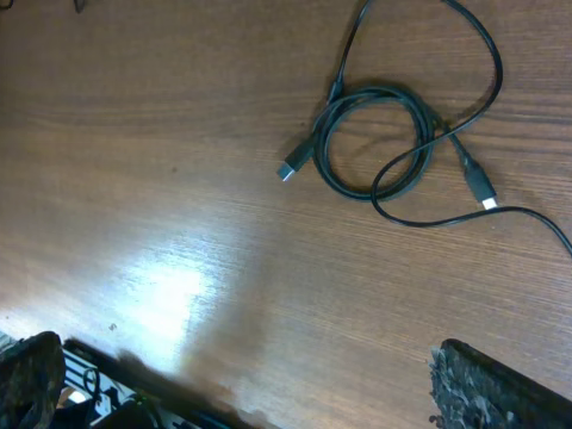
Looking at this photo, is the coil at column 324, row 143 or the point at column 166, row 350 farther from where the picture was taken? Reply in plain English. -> Comparing the coil at column 324, row 143 with the point at column 166, row 350, the object at greater depth is the point at column 166, row 350.
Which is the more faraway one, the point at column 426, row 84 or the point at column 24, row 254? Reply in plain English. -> Out of the point at column 426, row 84 and the point at column 24, row 254, the one further from the camera is the point at column 24, row 254.
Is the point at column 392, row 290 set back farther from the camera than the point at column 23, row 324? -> No.
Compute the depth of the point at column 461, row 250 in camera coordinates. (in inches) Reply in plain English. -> The camera is separated from the point at column 461, row 250 by 11.6 inches.
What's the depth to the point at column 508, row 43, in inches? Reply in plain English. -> Measured from the camera, the point at column 508, row 43 is 10.2 inches away.
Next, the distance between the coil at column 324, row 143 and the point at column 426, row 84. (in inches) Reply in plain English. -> The distance of the coil at column 324, row 143 from the point at column 426, row 84 is about 3.3 inches.
